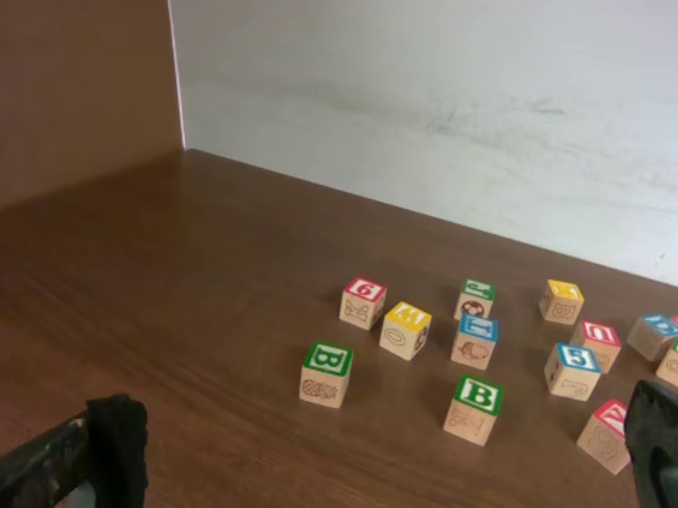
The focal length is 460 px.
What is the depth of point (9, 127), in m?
0.50
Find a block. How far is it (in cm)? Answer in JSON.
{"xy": [473, 411], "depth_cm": 29.9}
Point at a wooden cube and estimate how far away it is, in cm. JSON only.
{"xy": [574, 367], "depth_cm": 34.9}
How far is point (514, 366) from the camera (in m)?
0.39
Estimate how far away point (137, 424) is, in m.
0.10
